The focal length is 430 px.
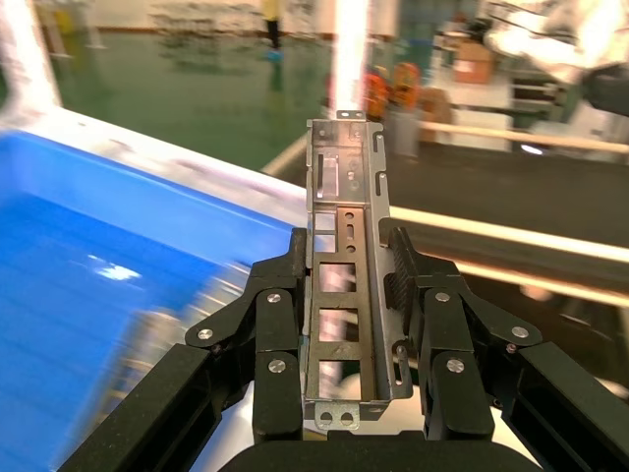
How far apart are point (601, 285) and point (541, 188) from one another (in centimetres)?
43.8

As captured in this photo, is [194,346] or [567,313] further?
[567,313]

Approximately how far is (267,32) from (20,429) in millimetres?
5820

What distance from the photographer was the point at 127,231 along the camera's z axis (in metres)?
0.46

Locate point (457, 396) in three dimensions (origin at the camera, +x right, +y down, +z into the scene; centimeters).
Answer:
(2.9, 3.2, 8.4)

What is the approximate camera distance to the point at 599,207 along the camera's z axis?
3.824 feet

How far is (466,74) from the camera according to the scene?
2863 mm

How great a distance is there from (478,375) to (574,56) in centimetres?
163.8

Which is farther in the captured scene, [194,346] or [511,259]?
[511,259]

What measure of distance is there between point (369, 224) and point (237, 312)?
0.245ft

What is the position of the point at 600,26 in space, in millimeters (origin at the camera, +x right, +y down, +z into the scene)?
(895, -657, 1311)

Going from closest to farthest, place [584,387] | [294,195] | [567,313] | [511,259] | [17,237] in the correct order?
[584,387], [17,237], [294,195], [511,259], [567,313]

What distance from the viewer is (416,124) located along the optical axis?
1.48 metres

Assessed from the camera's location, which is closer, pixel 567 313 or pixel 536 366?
pixel 536 366

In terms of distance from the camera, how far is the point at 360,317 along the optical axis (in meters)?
0.15

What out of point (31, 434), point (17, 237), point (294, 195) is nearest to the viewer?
point (31, 434)

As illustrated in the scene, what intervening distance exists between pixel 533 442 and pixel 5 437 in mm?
319

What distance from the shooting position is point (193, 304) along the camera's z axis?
37.4cm

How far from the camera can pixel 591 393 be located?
0.09 m

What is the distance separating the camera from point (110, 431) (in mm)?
79

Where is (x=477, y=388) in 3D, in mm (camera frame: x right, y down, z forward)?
(34, 32, 87)

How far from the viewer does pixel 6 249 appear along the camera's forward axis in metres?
0.41

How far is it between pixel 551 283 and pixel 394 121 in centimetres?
74.6
